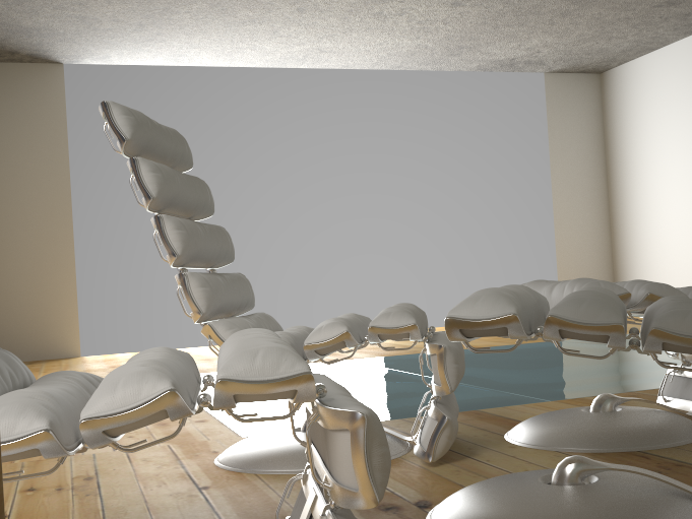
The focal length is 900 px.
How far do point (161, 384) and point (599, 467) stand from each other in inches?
35.9

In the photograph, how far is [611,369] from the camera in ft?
13.3

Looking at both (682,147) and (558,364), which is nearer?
(558,364)

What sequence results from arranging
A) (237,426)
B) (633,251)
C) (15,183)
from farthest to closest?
(633,251) > (15,183) > (237,426)

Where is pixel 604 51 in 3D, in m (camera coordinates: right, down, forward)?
(2.37, -1.91, 8.24)

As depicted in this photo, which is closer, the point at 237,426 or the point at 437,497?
the point at 437,497

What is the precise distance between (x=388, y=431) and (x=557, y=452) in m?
0.47

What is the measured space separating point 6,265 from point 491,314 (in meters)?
6.63

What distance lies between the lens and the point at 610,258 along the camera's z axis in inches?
359

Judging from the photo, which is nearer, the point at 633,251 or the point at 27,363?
the point at 27,363

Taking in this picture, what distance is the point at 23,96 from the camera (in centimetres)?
749

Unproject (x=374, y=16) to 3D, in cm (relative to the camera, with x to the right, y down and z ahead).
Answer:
(21, -182, 676)

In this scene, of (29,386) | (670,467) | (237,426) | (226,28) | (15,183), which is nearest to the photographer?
(29,386)

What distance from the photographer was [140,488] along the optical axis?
219 centimetres

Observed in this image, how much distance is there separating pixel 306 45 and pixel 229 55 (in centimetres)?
68

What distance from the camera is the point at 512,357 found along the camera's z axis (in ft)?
16.3

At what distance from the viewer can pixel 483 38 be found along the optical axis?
24.7ft

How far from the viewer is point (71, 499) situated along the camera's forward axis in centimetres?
212

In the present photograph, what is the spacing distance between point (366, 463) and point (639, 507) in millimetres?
647

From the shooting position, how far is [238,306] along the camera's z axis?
259 centimetres

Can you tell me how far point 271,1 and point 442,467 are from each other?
4.74 m

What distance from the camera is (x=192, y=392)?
4.31 feet

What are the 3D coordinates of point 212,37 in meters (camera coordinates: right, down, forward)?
(-1.03, -1.73, 7.06)
